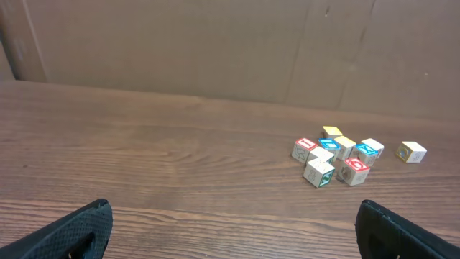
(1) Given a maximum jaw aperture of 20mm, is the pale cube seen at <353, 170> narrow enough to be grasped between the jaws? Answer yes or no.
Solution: No.
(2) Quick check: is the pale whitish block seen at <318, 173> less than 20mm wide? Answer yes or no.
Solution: No.
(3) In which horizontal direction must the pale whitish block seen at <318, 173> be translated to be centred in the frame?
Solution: Left.
